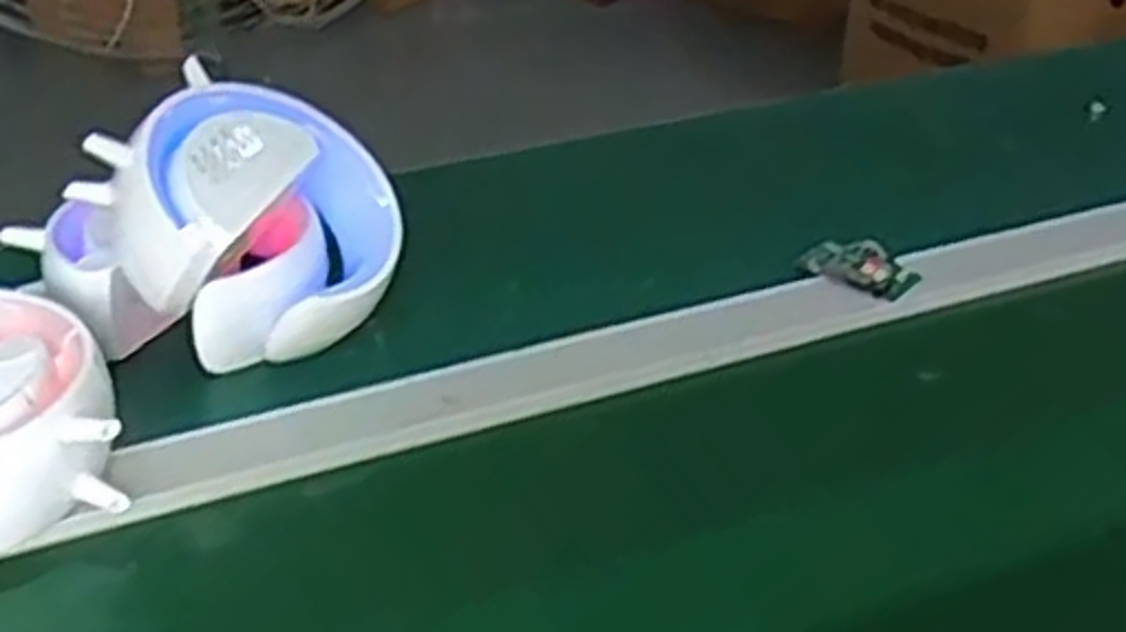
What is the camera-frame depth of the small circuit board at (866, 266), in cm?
78.6
